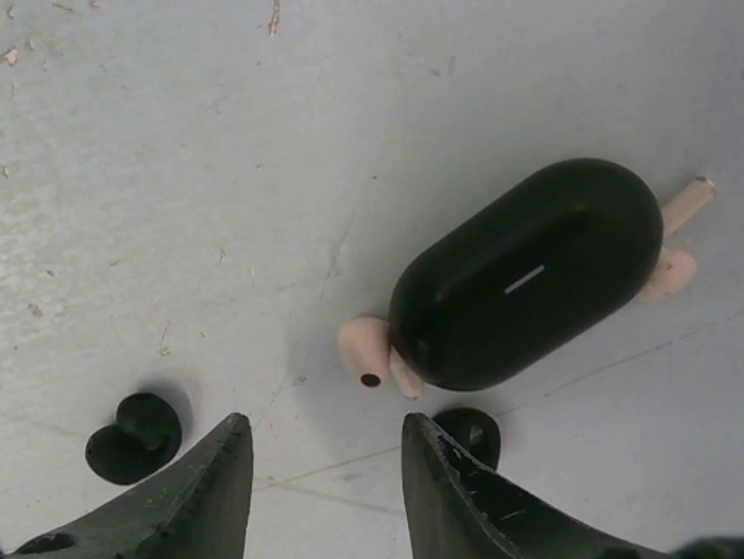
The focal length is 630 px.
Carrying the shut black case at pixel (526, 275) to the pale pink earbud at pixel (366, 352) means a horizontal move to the left in the frame.
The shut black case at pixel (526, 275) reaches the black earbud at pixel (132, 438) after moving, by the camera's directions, 4 inches to the left, 2 inches down and 1 inch forward.
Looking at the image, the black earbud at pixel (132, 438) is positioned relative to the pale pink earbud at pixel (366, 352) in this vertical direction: down.
